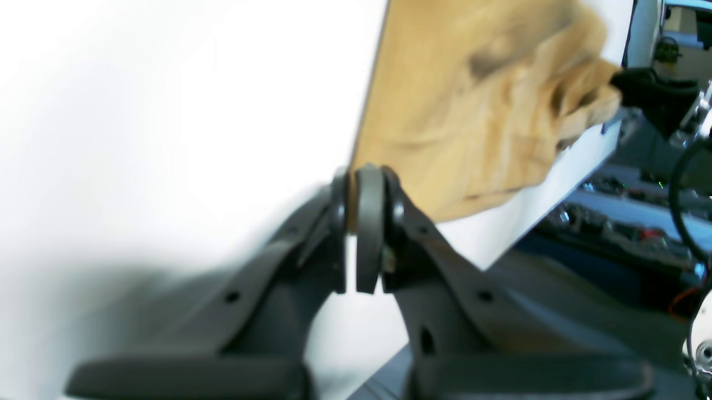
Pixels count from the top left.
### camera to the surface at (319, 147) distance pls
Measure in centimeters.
12.4

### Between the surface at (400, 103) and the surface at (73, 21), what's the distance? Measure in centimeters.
11.0

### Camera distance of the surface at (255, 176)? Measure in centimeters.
10.9

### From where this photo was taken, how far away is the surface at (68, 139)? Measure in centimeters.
7.4

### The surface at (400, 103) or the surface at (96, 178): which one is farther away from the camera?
surface at (400, 103)

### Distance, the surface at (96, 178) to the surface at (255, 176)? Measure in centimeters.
4.4

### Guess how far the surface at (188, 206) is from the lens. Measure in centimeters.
9.7

